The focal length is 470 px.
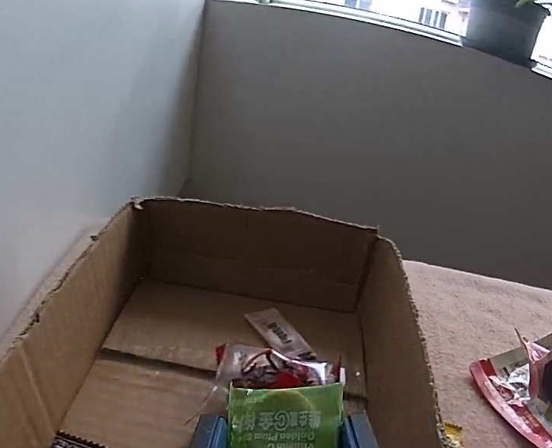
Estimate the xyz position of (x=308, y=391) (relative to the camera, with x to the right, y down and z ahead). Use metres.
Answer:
(0.008, 0.043, 0.118)

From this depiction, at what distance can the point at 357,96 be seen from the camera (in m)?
0.749

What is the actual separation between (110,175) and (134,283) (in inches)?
7.43

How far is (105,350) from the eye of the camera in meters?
0.249

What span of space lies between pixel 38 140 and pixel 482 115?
69.0cm

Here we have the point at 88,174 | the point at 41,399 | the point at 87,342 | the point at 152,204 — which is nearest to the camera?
the point at 41,399

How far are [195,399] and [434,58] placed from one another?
675 millimetres

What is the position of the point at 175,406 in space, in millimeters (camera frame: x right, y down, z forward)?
(-51, 90, 222)

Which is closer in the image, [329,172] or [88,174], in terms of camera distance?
[88,174]

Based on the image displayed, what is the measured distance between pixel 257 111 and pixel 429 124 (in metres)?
0.286

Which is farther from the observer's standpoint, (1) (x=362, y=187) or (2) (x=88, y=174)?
(1) (x=362, y=187)

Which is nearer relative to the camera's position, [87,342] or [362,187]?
[87,342]

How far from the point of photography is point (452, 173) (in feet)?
2.596

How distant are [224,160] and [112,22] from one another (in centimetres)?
44.3

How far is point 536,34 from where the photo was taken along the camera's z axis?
2.285 ft

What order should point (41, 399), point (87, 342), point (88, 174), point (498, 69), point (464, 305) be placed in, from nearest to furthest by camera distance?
1. point (41, 399)
2. point (87, 342)
3. point (464, 305)
4. point (88, 174)
5. point (498, 69)

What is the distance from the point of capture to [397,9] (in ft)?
4.540

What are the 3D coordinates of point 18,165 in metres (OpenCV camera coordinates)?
(-0.163, -0.043, 0.269)

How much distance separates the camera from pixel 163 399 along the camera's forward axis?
0.736ft

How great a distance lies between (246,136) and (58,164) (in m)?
0.485

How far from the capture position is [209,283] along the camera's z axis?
314 millimetres

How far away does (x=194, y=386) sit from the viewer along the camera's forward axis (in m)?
0.235

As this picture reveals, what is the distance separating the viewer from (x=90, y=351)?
235 mm
